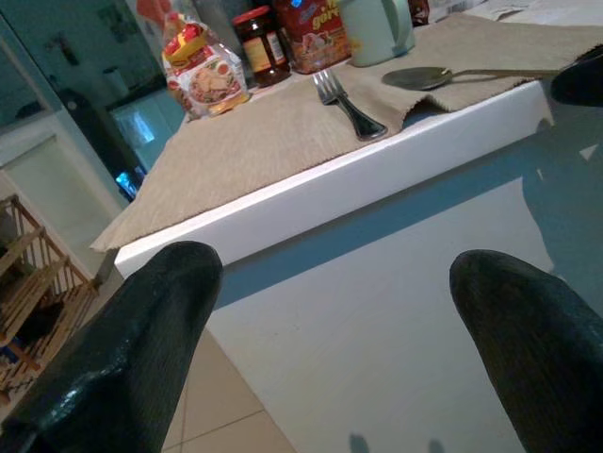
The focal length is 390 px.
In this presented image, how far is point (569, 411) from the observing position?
0.202 feet

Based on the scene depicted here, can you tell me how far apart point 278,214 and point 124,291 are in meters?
0.196

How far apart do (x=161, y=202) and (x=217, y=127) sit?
18.8 centimetres

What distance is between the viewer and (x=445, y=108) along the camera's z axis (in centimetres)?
26.1

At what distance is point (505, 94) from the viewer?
254 mm

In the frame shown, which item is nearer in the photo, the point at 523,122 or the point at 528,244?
the point at 523,122

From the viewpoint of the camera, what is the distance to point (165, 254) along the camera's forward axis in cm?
8.7

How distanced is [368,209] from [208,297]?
8.41 inches

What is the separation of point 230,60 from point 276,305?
387 mm

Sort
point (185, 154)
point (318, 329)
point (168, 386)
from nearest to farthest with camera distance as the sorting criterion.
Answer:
1. point (168, 386)
2. point (318, 329)
3. point (185, 154)

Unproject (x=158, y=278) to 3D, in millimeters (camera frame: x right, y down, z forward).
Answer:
(-29, 10, 75)

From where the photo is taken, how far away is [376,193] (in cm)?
27.0

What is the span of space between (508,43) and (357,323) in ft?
0.922

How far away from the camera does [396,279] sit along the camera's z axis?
334 mm

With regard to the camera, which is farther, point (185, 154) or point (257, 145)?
point (185, 154)

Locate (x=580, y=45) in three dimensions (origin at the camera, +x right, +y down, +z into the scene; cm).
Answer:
(19.3, -12.8, 27.0)

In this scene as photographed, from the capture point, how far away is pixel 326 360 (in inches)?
14.50

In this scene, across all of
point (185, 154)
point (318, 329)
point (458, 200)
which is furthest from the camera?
point (185, 154)

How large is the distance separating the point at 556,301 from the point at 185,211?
0.260 metres

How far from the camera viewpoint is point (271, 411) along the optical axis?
15.41 inches

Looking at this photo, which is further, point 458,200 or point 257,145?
point 257,145

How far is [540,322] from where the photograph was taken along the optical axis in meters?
0.068

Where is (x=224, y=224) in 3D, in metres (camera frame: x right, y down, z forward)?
(-0.056, -0.002, 0.263)
